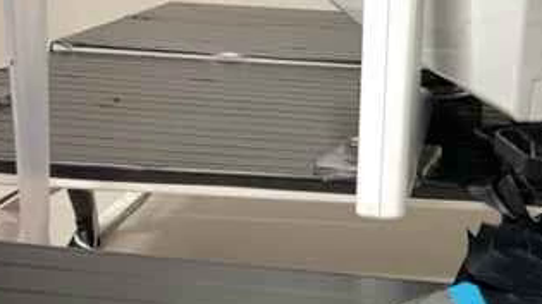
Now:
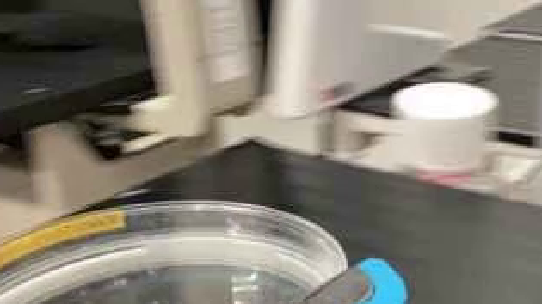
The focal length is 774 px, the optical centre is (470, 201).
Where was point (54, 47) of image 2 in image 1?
out of view
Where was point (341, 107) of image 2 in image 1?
out of view
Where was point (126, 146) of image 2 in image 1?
out of view
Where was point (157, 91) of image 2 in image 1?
out of view
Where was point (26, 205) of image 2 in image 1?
out of view
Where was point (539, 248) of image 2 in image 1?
out of view
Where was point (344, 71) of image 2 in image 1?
out of view
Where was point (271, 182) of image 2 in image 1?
out of view
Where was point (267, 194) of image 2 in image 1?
out of view
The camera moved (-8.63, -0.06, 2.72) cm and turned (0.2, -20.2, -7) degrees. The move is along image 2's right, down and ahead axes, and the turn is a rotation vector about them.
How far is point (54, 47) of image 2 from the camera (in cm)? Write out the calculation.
Match in image 1: out of view, so can't triangulate
Depth ≈ 42.4 cm
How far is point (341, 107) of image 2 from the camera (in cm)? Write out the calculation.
Match in image 1: out of view, so can't triangulate
Depth ≈ 40.4 cm
